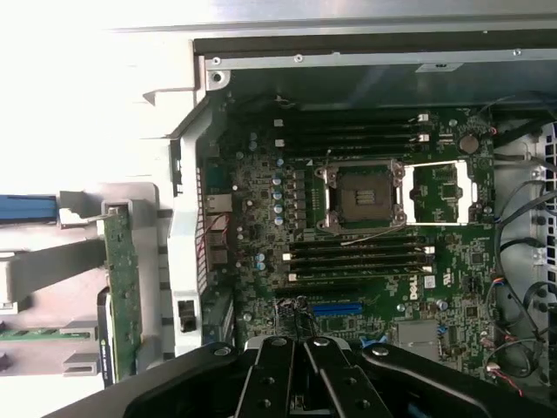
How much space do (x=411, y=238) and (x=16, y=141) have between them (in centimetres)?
43.6

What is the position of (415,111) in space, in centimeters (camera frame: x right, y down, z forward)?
(14.2, -10.5, 35.2)

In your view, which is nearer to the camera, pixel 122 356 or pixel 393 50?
pixel 393 50

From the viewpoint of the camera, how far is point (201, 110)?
0.722 feet

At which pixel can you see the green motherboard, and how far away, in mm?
(366, 260), 359 mm

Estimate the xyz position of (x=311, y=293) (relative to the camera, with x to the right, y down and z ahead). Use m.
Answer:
(0.035, 0.084, 0.360)

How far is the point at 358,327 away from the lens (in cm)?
36.5

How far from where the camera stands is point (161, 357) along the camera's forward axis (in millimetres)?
373

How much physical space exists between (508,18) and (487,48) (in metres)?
0.225

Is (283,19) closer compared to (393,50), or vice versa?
(393,50)

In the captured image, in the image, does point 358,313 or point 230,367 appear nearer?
point 230,367

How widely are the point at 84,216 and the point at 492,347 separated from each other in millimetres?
463

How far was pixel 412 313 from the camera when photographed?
14.41 inches

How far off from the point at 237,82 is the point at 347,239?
19.2 cm

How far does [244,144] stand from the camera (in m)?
0.354

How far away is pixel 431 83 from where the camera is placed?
28.4cm

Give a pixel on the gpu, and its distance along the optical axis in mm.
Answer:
(121, 286), 309 mm

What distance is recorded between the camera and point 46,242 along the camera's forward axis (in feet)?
1.198

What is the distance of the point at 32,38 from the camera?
362mm
